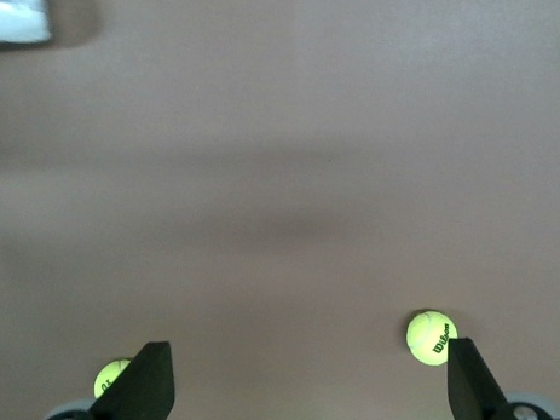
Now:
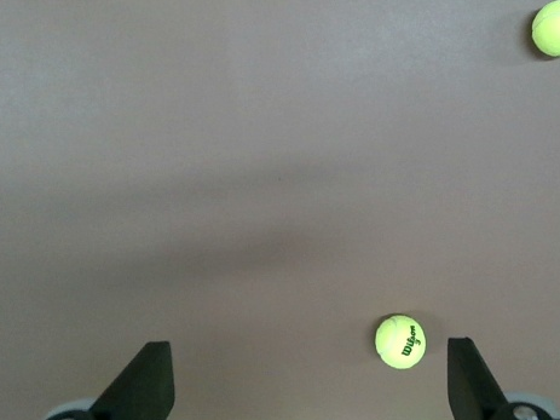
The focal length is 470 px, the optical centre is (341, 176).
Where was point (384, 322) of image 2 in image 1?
[417, 316]
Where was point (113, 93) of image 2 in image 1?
[175, 57]
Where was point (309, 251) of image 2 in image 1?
[350, 236]
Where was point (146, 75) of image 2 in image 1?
[210, 42]
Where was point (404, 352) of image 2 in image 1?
[435, 349]
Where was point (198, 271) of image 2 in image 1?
[239, 242]
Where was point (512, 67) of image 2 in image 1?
out of view
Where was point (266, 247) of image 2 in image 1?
[308, 227]
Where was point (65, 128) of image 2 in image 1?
[126, 87]
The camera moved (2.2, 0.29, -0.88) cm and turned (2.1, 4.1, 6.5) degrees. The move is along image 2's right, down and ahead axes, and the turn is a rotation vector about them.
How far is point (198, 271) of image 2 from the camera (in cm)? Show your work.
Match in image 1: (239, 242)
Lens distortion: small
Without the rotation = (239, 242) rotated by (-2.1, -4.1, -6.5) degrees = (212, 274)
Parallax in x = 212 - 198 = 14 px
Pixels from centre = 212 - 341 = -129 px
Depth = (focal length × move right - pixels from centre × move ahead) / parallax = (470 × 2.2 - (-129) × (-0.88)) / 14 = (1034 - 113.52) / 14 = 920.48 / 14 = 65.7 cm
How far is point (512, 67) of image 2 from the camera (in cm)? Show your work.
Match in image 1: out of view, so can't triangulate
Depth ≈ 60.9 cm
